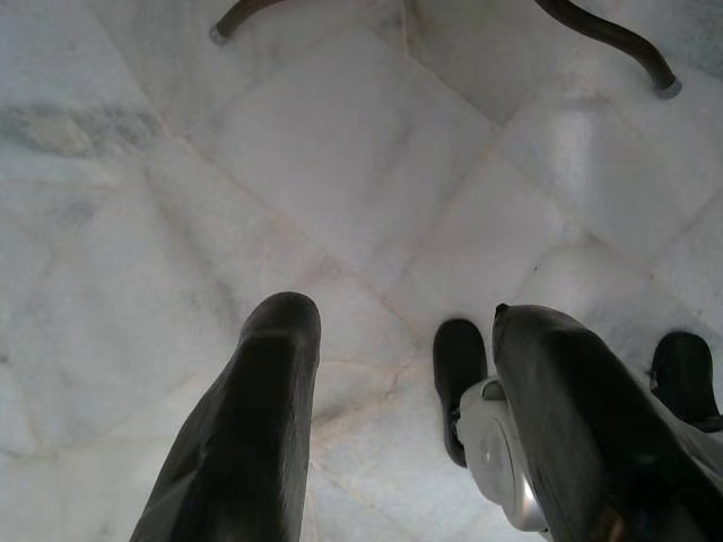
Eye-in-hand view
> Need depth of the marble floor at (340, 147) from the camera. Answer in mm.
Approximately 676 mm
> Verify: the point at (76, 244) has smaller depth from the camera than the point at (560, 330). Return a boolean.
False
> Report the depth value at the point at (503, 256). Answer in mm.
Approximately 658 mm
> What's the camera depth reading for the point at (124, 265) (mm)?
Approximately 699 mm
